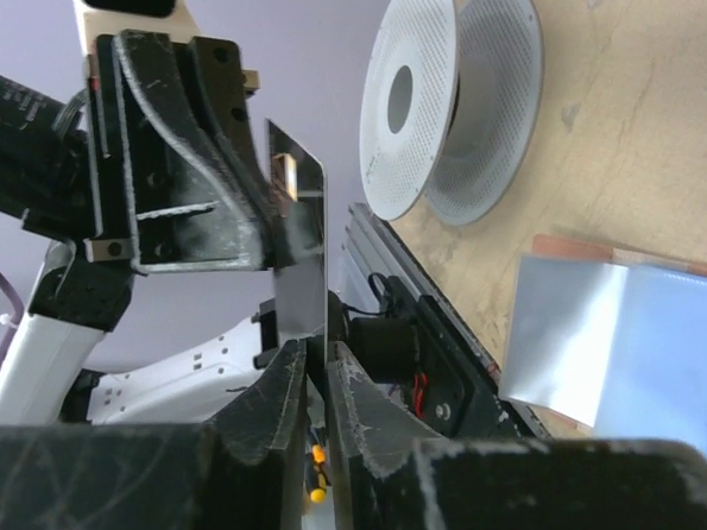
* **depth at pixel <676, 67>:** 10.1 inches.
* **pixel <530, 4>/pixel <643, 386> farther from lens:** Pixel <530, 4>.
* **closer one (pixel <410, 67>, pixel <614, 89>):** Pixel <614, 89>.
* **pixel <448, 228> z-depth:** 18.6 inches.
* **est. distance pixel <643, 386> to pixel <448, 228>:** 9.6 inches.
